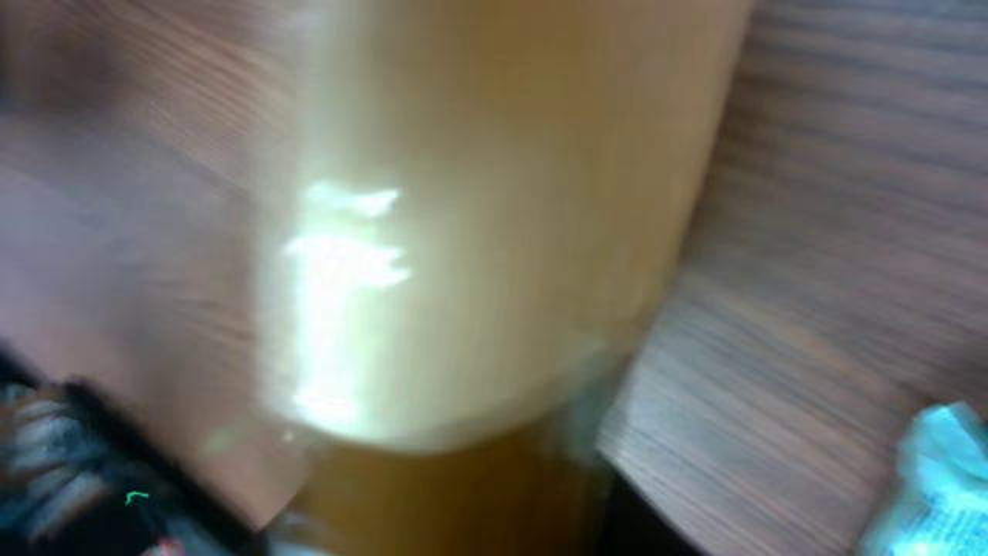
Horizontal and vertical move so the jaws point at the green packet? Say it as you would aloud.
right twelve centimetres and down five centimetres
